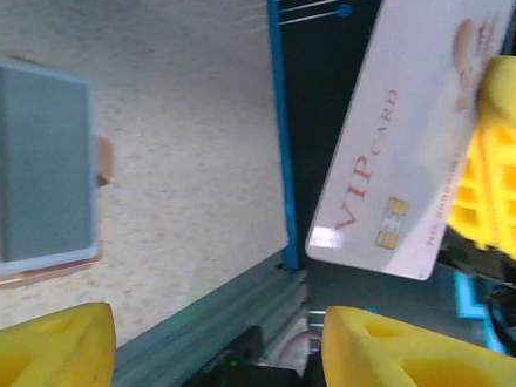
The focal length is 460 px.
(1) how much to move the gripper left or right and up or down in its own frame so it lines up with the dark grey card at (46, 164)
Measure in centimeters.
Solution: 8.2 cm left and 2.6 cm down
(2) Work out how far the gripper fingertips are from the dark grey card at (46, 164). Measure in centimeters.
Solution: 15.0 cm
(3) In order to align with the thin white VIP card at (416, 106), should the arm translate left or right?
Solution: right
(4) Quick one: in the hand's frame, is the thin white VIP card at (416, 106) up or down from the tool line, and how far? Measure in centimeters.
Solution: 4.0 cm up
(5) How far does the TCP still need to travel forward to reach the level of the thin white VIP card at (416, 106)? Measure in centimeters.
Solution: 2.5 cm
